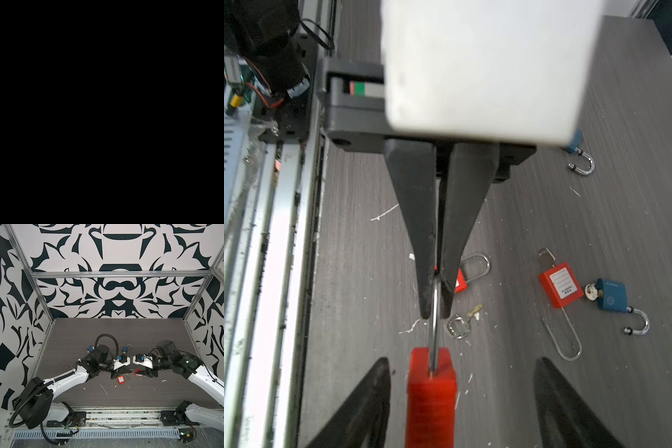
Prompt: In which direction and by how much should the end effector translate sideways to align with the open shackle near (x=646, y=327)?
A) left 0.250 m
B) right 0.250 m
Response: B

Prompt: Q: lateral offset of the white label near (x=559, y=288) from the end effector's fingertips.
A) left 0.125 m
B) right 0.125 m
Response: B

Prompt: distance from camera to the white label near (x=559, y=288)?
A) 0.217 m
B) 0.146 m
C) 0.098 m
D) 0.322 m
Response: D

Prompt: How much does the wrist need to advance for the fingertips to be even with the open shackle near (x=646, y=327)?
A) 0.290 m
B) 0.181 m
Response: B

